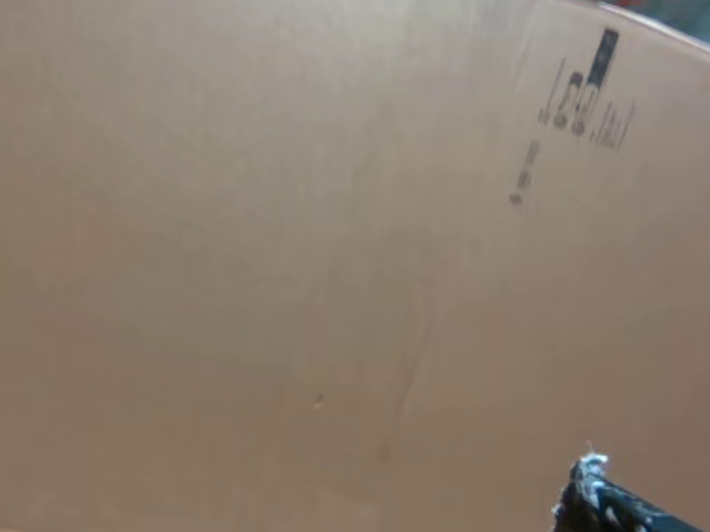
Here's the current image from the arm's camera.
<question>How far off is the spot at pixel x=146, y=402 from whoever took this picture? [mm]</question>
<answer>Roughly 643 mm.</answer>
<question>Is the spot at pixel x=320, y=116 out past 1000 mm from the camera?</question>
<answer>No</answer>
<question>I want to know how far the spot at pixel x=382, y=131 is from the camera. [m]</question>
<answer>I'd say 0.692 m.</answer>
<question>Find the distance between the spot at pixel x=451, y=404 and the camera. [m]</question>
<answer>About 0.750 m from the camera.</answer>
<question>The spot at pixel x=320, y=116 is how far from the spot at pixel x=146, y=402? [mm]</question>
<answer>~368 mm</answer>
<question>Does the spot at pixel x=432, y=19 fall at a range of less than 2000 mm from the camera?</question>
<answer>Yes</answer>
